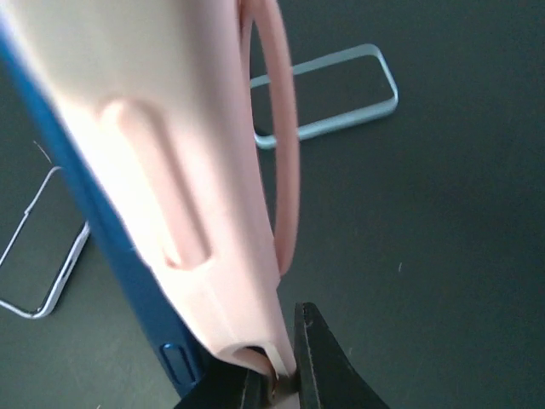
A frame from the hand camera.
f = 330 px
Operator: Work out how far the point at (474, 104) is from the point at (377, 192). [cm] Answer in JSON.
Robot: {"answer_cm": 13.3}
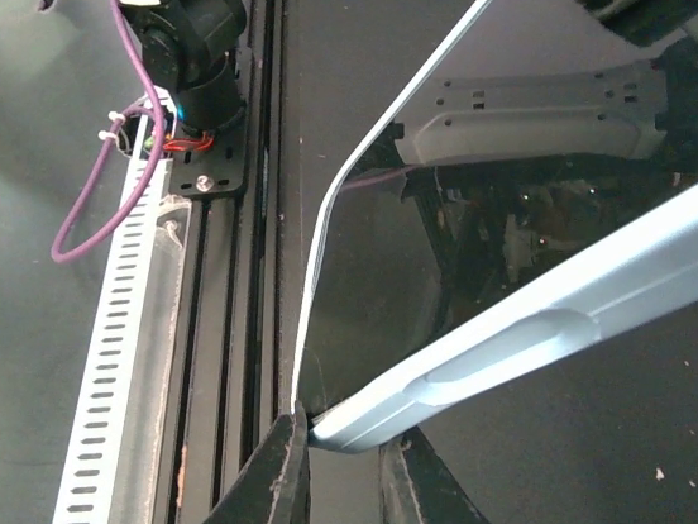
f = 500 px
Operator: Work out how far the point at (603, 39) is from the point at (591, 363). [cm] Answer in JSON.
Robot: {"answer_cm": 32.3}
